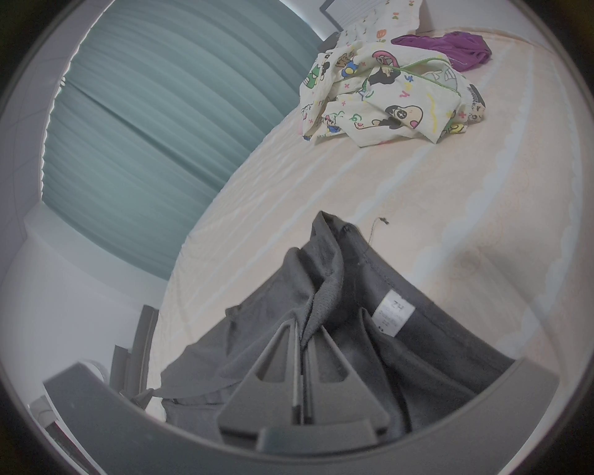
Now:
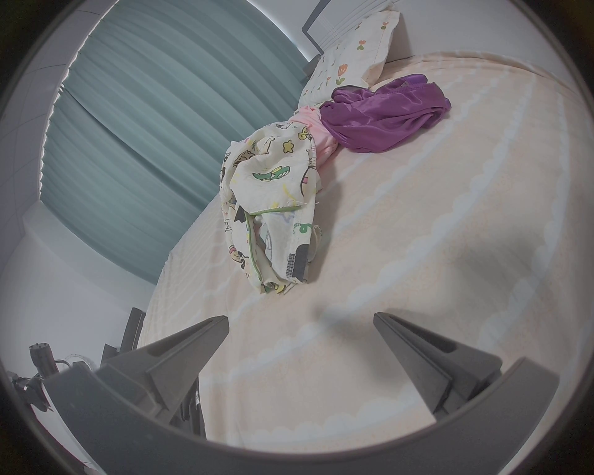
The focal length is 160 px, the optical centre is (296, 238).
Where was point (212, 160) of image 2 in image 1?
[229, 138]
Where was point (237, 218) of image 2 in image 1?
[374, 82]
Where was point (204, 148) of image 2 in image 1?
[221, 126]
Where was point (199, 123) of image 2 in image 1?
[215, 100]
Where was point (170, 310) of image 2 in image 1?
[206, 276]
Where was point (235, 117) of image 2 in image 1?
[253, 93]
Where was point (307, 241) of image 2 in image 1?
[471, 84]
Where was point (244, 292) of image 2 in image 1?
[397, 157]
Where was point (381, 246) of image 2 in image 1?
out of view
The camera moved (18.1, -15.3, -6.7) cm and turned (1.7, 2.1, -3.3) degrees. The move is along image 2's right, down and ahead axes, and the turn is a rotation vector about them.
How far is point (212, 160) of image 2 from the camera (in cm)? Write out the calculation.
Same point in image 1: (229, 138)
Lens distortion: too large to triangulate
Depth by eye ≈ 123.7 cm
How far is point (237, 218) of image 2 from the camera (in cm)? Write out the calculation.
Same point in image 1: (374, 82)
Lens distortion: too large to triangulate
Depth by eye ≈ 21.1 cm
